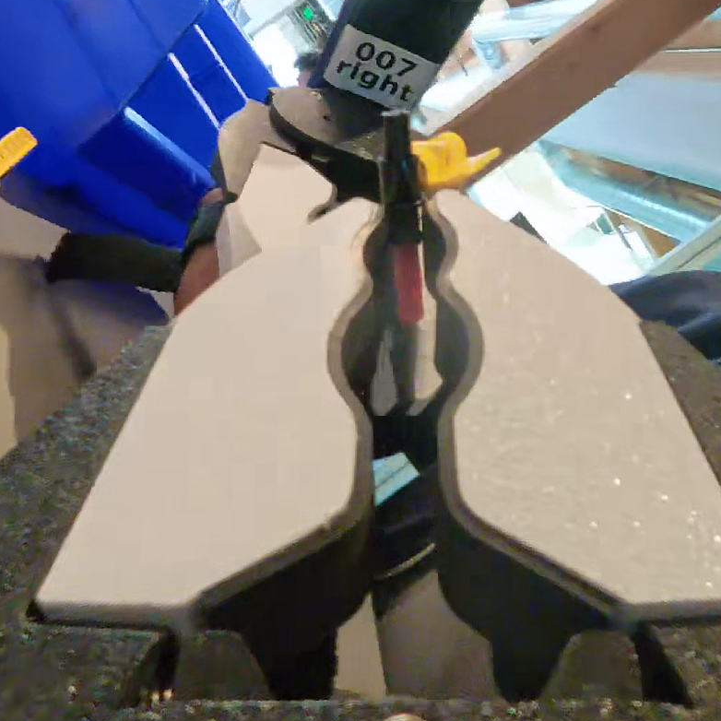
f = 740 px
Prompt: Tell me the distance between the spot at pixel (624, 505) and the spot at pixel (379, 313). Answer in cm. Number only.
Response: 8.2

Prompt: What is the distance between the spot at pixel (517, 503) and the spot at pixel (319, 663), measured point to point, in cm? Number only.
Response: 22.3

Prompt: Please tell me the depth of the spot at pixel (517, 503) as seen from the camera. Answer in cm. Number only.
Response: 7.4

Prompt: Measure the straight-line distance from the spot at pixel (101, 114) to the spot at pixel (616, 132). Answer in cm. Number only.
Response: 492.7

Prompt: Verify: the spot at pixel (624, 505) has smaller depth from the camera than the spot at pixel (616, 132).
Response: Yes

